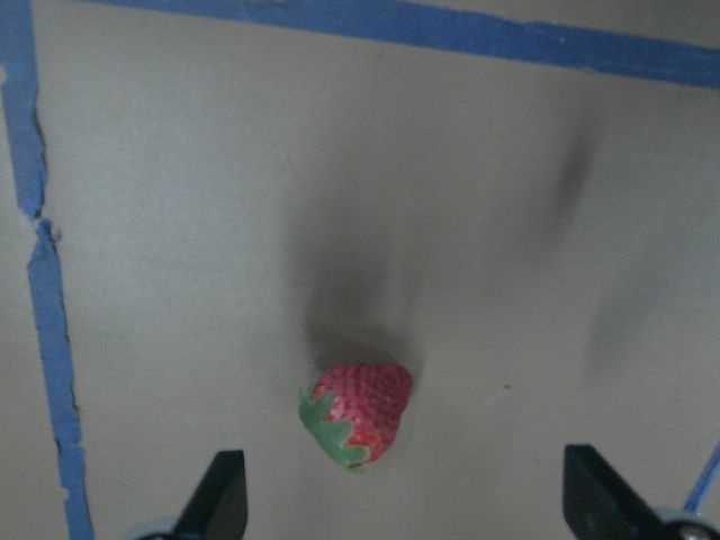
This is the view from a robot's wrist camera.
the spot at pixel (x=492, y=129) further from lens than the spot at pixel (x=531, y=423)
No.

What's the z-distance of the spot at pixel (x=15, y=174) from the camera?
Approximately 5.7 inches.

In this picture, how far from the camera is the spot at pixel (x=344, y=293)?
Approximately 6.4 inches.

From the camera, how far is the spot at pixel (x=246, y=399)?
Approximately 7.1 inches.

